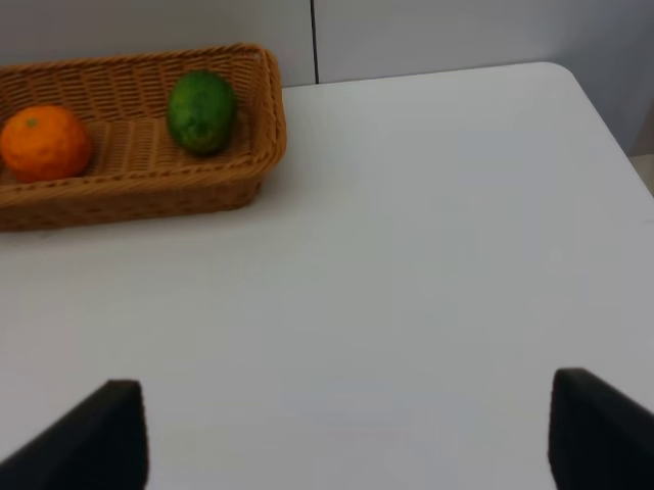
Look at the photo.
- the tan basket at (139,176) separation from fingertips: 14 in
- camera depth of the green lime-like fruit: 19 in
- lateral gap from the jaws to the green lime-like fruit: 4 in to the left
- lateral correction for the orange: 9 in to the left
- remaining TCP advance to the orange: 15 in
